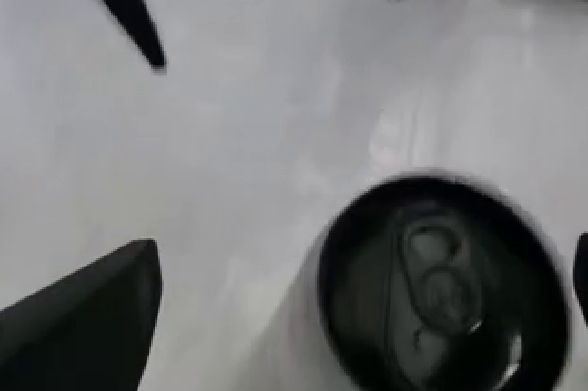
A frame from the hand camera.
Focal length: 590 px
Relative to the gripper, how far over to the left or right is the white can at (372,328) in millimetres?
right 2 mm
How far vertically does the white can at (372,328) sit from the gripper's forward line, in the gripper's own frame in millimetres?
down 12 mm
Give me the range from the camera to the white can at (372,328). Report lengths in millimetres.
114 mm
